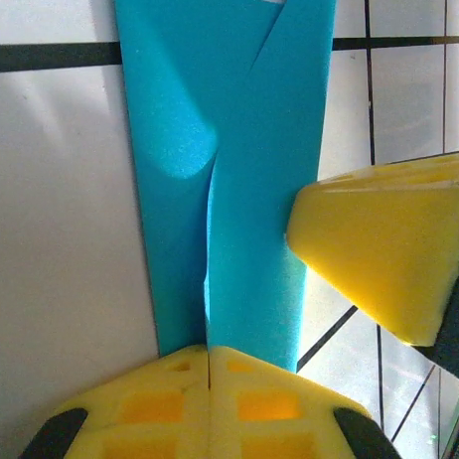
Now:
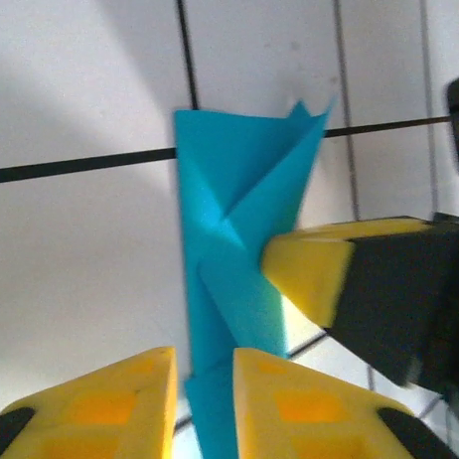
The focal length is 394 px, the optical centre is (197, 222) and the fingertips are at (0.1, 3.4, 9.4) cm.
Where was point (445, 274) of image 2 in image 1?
out of view
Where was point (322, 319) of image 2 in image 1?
[419, 332]
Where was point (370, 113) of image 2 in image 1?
[388, 19]
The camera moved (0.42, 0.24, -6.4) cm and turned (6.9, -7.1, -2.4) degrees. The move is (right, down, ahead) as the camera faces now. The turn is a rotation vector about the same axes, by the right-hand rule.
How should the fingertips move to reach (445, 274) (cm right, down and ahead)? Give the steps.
Same point in image 1: out of view, so can't triangulate
Estimated depth ≈ 13.0 cm
Right of the camera = (x − centre x) × depth / focal length = (445 − 197) × 13.0 / 394 = 8.2 cm
Down from the camera = (y − centre y) × depth / focal length = (274 − 222) × 13.0 / 394 = 1.7 cm
Offset = (right, down, depth) − fingertips = (8.2, 1.7, 13.0) − (0.1, 3.4, 9.4) = (8.1, -1.7, 3.6) cm
Would closing now pinch that exact spot? no
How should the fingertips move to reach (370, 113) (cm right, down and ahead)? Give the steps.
Same point in image 1: (388, 19)
Lens distortion: small
With the camera's turn undone = (388, 19) rotated by (-6.9, 7.1, 2.4) degrees = (448, 73)
Shift in x = 448 − 370 = 78 px
Pixels from centre = 448 − 197 = 251 px
Depth = (focal length × move right − pixels from centre × move ahead) / shift = (394 × 0.42 − 251 × (-6.4)) / 78 = (165.48 − (-1606.4)) / 78 = 1771.88 / 78 = 22.7 cm
Right of the camera = (x − centre x) × depth / focal length = (370 − 197) × 22.7 / 394 = 10.0 cm
Down from the camera = (y − centre y) × depth / focal length = (113 − 222) × 22.7 / 394 = -6.3 cm
Offset = (right, down, depth) − fingertips = (10.0, -6.3, 22.7) − (0.1, 3.4, 9.4) = (9.9, -9.7, 13.3) cm
Would closing now pinch that exact spot? no
